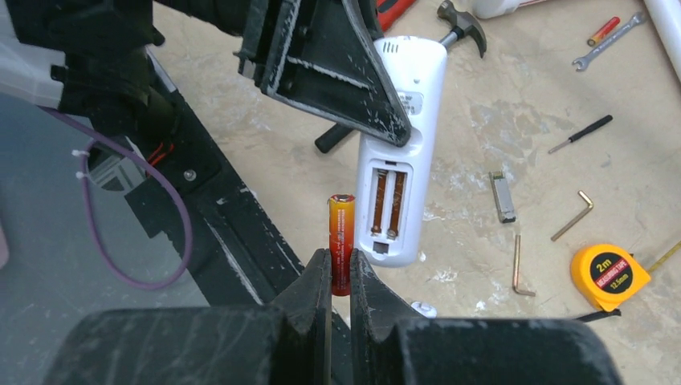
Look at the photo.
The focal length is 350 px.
Is the separation between point 133,224 and the camera under 60 centimetres? Yes or no? Answer: yes
Let me check the distance from point 647,288 to point 238,105. Answer in cm. No need to be exact. Reply in plain English. Answer: About 49 centimetres apart.
Distance of point 353,154 from the lens (cm)? No need to be exact. Reply in plain English. Answer: Maybe 41 centimetres.
Tell me whether point 642,179 is closer to the camera than point 136,82. Yes or no? Answer: no
From the camera's point of view, is point 167,202 more than 20 centimetres away? Yes or no? Answer: yes
